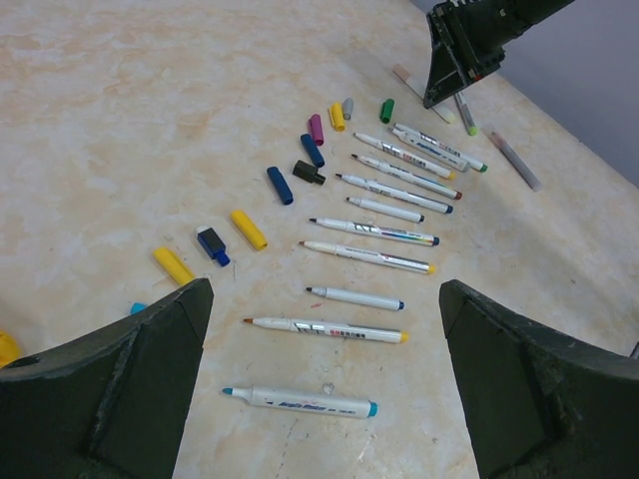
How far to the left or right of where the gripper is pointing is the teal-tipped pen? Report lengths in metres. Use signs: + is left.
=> 0.018
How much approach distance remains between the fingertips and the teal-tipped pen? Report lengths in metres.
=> 0.008
